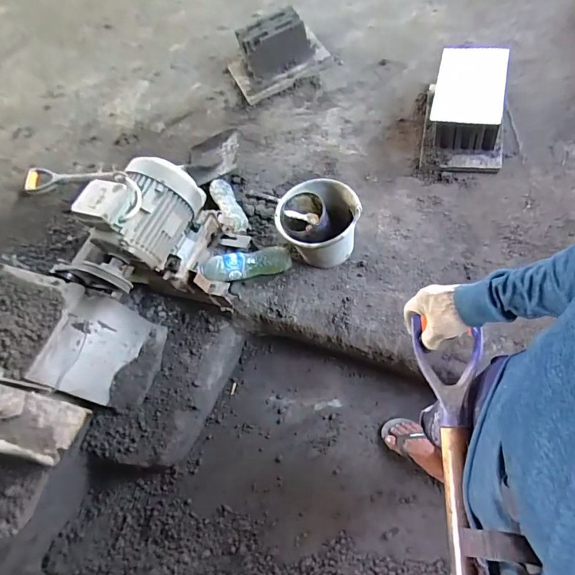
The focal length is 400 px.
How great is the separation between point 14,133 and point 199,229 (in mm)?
1307

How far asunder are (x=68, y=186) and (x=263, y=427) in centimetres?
125.5

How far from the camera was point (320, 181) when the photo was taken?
4.184 ft

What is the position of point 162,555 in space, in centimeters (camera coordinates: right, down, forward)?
(-34.3, 76.1, 119.5)

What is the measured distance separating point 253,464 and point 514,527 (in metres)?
1.028

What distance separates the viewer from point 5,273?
1.215 metres

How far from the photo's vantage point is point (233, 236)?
1344mm

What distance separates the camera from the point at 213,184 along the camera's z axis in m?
1.579

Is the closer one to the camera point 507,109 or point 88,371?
point 88,371

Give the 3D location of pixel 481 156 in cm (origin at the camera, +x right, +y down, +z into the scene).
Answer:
(69.7, -47.1, 135.2)

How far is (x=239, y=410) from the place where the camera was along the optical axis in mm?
1375

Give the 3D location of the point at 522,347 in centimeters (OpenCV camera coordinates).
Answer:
(64.9, 16.6, 102.9)

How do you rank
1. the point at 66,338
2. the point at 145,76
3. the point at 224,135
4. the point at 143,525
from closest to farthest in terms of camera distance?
the point at 66,338, the point at 143,525, the point at 224,135, the point at 145,76

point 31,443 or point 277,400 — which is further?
point 277,400

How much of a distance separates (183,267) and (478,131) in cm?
105.5

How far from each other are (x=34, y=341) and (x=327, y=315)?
0.762 meters

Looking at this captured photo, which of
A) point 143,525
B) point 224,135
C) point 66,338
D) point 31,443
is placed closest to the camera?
point 31,443

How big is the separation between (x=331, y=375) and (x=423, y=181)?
2.518 feet

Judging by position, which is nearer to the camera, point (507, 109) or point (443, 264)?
point (443, 264)

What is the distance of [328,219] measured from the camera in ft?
4.146

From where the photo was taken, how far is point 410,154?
4.912 ft

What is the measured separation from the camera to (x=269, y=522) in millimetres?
1196

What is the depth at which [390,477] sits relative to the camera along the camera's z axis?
3.825 ft
